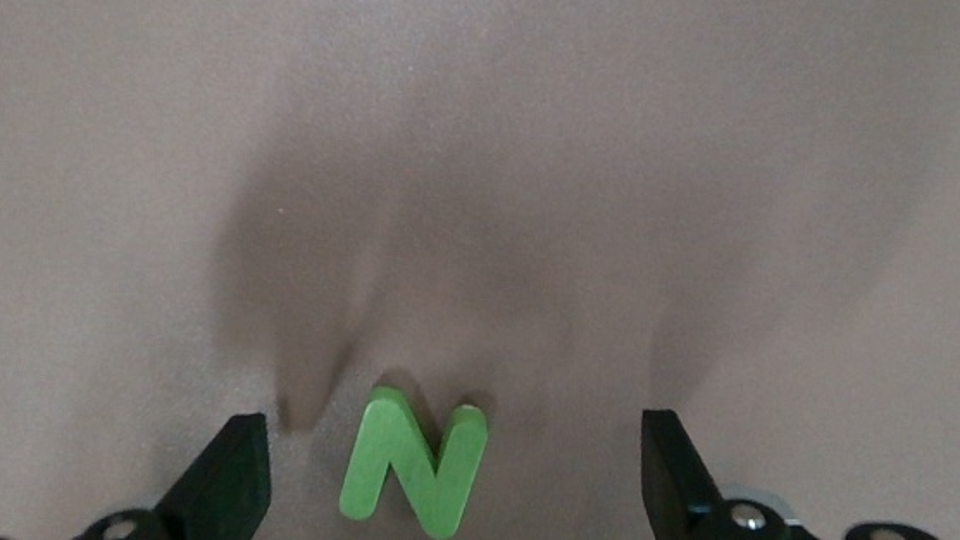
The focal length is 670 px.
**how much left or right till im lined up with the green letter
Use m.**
Left: 0.015 m

